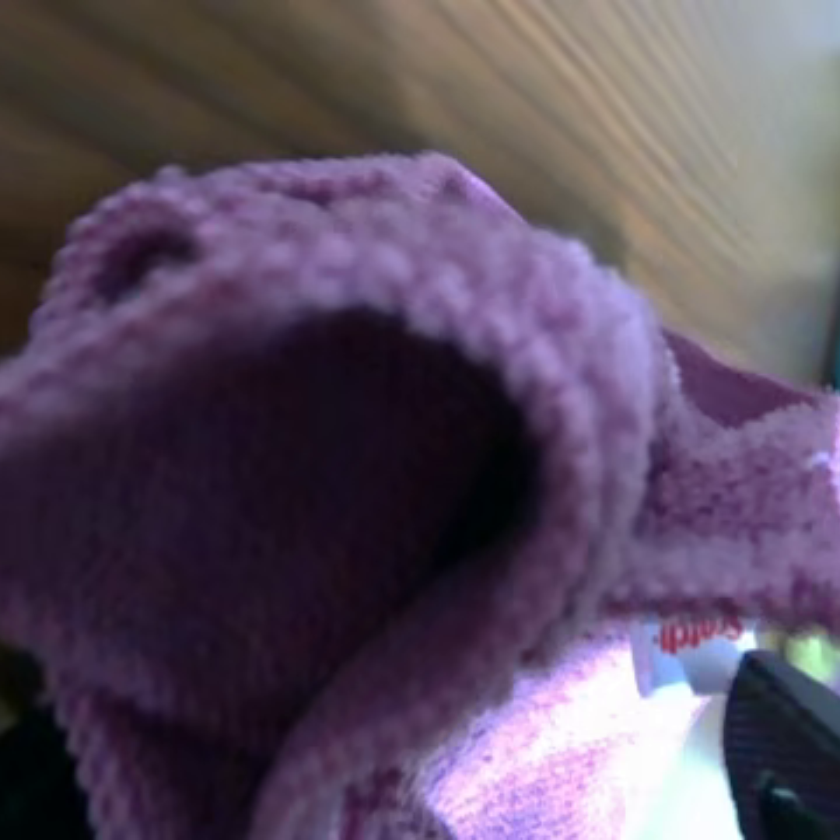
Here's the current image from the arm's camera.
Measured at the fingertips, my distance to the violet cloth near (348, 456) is 4 centimetres.
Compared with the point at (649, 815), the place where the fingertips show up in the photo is higher.
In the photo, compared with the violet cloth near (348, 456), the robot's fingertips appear lower.
